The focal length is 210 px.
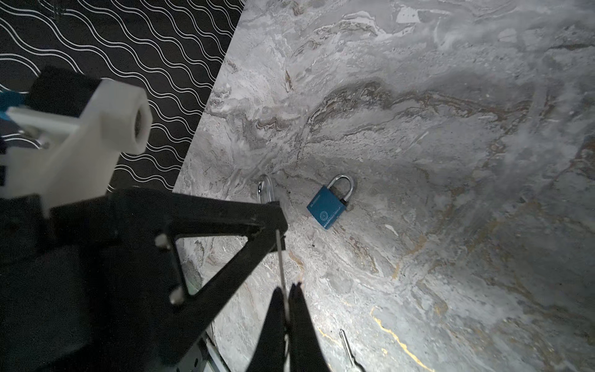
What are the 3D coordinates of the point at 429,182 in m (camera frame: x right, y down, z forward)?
(0.135, 0.001, 0.197)

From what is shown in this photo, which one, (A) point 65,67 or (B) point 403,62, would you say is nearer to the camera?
(B) point 403,62

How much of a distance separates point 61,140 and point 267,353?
0.125 m

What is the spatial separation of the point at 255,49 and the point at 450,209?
0.475m

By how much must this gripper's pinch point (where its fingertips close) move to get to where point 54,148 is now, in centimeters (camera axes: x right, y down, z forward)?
(-10.5, -6.4, 0.0)

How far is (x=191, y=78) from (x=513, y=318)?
709 mm

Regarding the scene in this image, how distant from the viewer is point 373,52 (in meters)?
0.274

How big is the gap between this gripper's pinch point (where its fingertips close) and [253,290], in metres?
0.223

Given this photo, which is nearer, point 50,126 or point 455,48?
point 50,126

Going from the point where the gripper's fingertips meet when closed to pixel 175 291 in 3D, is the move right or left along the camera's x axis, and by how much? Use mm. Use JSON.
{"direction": "left", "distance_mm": 42}

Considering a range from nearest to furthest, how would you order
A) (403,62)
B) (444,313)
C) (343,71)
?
(444,313), (403,62), (343,71)

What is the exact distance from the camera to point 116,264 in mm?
73

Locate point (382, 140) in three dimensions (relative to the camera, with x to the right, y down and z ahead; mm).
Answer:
(108, -43, 235)

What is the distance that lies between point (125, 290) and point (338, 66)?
331 millimetres

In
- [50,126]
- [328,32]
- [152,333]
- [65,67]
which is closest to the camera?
[152,333]

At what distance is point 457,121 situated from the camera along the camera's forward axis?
19.6 centimetres

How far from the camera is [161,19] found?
0.510 m

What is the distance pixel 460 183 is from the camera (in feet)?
0.597

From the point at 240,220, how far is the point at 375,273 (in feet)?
0.526

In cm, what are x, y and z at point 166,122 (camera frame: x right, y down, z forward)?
(-32.6, -14.7, 56.1)

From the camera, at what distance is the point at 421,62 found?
232 mm

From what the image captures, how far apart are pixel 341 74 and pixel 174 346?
32.2 centimetres

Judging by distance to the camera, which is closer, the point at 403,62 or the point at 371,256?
the point at 371,256

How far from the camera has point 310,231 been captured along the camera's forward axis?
0.856 feet

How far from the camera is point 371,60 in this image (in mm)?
273

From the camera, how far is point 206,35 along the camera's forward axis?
589 mm

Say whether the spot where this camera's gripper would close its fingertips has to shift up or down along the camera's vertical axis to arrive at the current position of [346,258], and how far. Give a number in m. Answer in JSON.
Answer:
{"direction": "down", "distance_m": 0.029}
